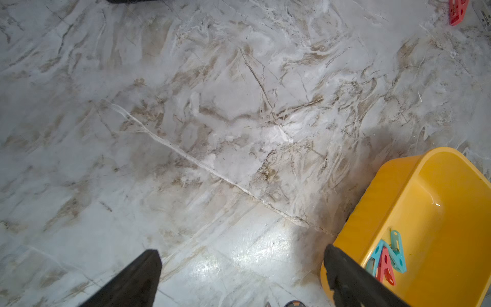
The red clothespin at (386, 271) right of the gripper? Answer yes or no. Yes.
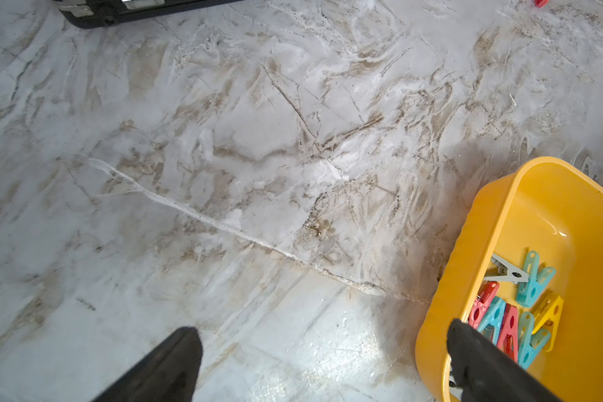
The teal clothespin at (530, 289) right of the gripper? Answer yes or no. Yes.
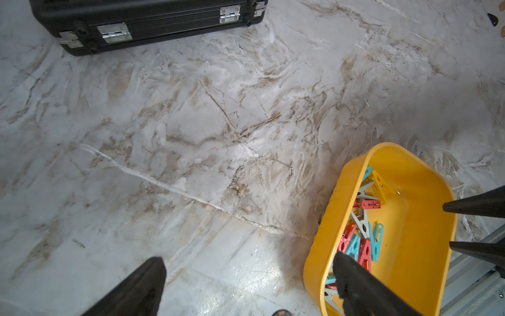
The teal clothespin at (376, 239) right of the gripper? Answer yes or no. Yes.
